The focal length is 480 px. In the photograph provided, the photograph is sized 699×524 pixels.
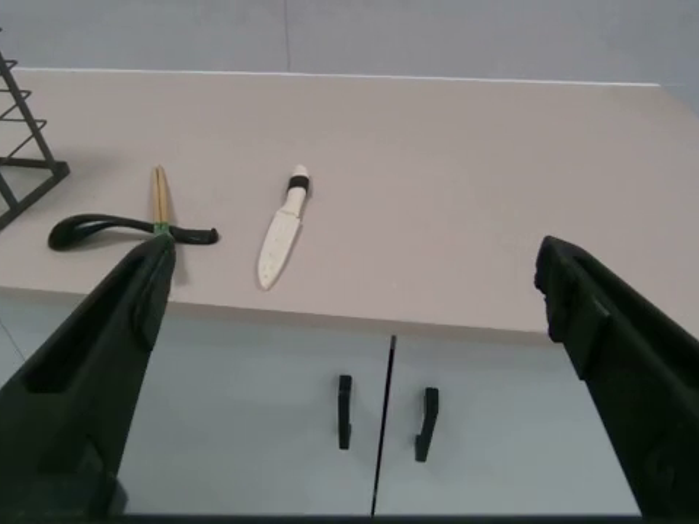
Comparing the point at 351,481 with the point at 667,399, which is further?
the point at 351,481

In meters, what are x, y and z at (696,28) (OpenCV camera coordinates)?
(0.573, -0.387, 0.804)

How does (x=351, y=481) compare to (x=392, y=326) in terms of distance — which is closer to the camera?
(x=392, y=326)

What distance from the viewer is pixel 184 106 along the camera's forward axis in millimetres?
747

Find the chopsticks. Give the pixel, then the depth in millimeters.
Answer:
(160, 197), 503 millimeters

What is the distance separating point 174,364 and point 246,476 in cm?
23.9

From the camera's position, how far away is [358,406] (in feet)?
1.633

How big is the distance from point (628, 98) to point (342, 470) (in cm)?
75.6

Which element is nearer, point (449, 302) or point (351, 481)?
point (449, 302)

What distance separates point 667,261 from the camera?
0.465 m

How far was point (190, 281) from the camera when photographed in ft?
1.363

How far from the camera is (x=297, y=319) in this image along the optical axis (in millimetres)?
394

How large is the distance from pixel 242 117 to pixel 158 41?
0.310 m

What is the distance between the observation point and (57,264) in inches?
16.97

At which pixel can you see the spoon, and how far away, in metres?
[70,233], 0.437 metres

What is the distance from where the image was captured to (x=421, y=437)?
1.632ft

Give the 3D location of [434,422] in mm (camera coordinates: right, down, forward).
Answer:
(83, 160, 474)

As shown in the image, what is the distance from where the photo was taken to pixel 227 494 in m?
0.663

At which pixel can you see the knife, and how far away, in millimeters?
[284,232], 462 millimeters

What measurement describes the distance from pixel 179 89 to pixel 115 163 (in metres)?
0.283
